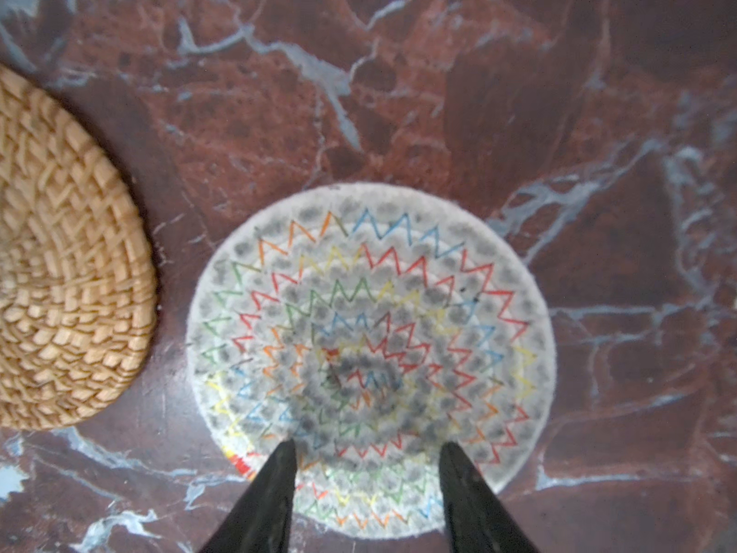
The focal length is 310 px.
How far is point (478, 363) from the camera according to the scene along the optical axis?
87mm

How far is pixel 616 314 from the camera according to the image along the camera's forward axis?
8.9 cm

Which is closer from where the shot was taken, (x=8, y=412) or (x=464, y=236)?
(x=464, y=236)

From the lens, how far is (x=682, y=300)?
87mm

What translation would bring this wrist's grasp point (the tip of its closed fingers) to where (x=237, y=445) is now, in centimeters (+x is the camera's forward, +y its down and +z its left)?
(0.3, -0.1, 3.8)

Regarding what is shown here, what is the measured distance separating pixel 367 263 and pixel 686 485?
12.1 centimetres

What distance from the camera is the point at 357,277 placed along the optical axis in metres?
0.083

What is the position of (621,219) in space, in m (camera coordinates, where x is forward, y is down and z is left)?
(0.083, -0.014, -0.066)

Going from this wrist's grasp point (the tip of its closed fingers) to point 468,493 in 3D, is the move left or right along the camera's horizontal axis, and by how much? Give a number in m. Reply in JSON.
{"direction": "right", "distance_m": 0.026}

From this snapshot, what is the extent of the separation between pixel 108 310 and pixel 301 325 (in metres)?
0.059

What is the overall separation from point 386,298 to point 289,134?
48 mm

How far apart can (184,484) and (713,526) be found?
0.585ft

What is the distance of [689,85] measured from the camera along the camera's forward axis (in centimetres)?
7.5

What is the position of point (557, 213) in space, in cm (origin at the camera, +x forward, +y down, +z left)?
(8.3, -1.5, -5.0)

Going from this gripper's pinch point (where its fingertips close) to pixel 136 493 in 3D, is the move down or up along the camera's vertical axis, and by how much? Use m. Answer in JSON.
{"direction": "down", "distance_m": 0.024}

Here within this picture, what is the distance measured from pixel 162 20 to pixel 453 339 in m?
0.106

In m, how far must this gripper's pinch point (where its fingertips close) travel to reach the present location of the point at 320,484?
0.018

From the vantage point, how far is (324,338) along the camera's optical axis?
8.8 cm

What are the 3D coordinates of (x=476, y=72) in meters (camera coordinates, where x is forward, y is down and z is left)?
(0.076, -0.046, -0.026)

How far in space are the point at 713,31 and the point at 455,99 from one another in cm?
5.8

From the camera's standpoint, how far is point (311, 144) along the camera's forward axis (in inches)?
3.23

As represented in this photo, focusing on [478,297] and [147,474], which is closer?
[478,297]

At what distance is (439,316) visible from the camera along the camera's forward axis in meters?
0.085

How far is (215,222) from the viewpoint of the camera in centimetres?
8.8

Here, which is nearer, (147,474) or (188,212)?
(188,212)
